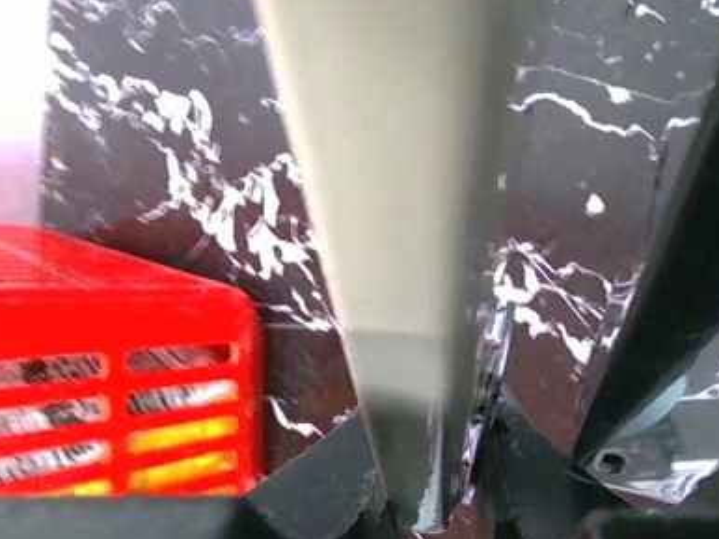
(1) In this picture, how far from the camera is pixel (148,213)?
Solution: 15.0 inches
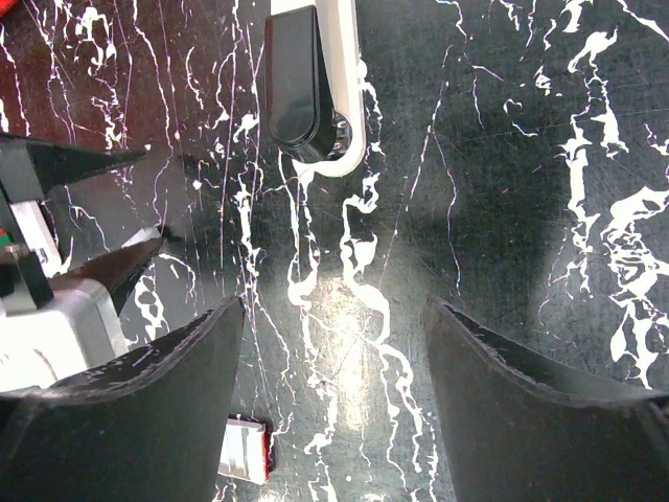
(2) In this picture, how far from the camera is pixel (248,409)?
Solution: 11.2 inches
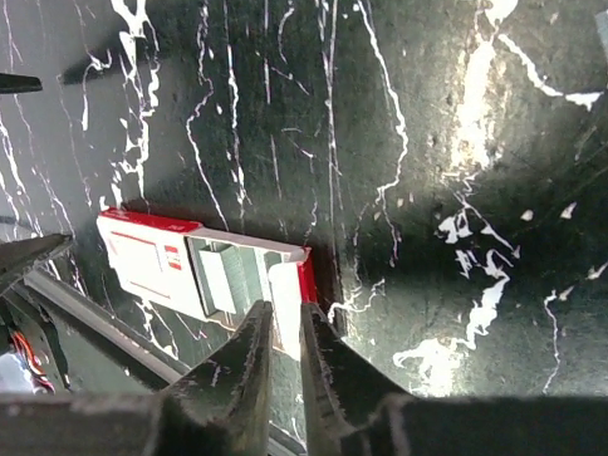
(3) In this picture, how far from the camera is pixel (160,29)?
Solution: 6.5 inches
